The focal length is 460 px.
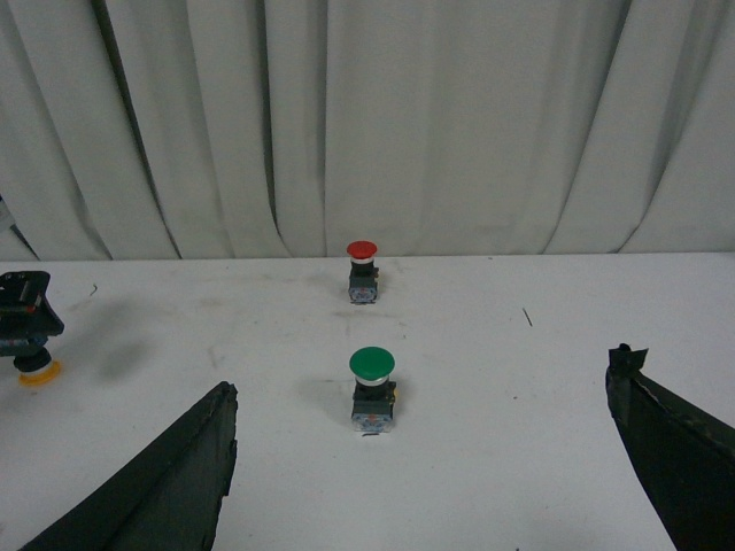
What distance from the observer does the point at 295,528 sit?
1.121ft

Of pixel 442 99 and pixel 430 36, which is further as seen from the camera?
pixel 442 99

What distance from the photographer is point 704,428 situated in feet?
0.250

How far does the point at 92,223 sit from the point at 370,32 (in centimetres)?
49.4

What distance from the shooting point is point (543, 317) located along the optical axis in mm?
565

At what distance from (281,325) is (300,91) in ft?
0.933

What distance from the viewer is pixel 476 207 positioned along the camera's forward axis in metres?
0.647

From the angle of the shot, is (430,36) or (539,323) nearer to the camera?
(430,36)

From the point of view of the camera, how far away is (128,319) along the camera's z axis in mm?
580

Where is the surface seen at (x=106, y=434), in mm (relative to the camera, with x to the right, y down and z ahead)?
(-245, 143, 423)

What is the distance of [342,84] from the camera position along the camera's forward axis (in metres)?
0.542

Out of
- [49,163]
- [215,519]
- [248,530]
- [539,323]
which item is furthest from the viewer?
[49,163]

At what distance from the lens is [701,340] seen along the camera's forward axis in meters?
0.521

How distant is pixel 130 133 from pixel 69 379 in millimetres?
321

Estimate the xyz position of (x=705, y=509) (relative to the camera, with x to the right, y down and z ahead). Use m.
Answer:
(0.056, 0.038, 0.075)

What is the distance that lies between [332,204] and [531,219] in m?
0.287

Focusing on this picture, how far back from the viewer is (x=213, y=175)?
0.626 m

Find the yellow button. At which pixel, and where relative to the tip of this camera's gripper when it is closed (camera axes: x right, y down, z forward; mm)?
(40,375), offset (-353, 78, 377)
